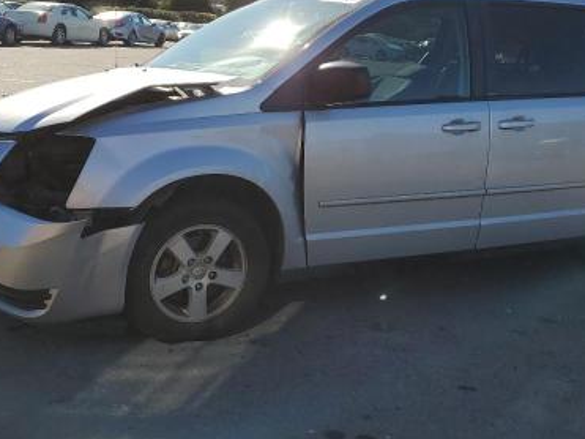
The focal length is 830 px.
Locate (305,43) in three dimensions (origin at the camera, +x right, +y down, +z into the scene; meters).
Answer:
(0.07, -0.91, 4.28)

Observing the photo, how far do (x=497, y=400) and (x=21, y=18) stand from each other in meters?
28.6

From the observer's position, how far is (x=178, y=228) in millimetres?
3865

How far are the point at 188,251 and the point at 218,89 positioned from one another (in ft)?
2.63

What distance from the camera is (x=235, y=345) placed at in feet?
13.4

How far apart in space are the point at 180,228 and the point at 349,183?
908mm

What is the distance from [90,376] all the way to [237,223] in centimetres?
95

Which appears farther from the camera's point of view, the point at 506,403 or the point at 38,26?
the point at 38,26

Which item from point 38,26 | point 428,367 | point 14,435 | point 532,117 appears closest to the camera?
point 14,435

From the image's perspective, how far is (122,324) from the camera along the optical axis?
166 inches

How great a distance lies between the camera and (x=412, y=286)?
5.08 m

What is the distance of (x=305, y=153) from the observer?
4.10 meters

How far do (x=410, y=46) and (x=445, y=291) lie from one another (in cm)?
150

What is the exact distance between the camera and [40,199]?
12.2ft

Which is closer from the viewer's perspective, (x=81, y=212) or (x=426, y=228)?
(x=81, y=212)

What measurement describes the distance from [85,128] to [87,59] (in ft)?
65.7

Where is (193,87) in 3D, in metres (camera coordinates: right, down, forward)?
(-0.48, -0.64, 4.03)

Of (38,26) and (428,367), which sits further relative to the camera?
(38,26)

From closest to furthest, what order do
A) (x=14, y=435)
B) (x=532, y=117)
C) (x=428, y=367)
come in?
(x=14, y=435)
(x=428, y=367)
(x=532, y=117)

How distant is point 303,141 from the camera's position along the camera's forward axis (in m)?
4.10

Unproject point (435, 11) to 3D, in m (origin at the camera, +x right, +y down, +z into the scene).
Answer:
(0.80, -1.16, 4.59)

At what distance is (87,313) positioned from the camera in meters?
3.78

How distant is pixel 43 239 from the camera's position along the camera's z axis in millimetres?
3579
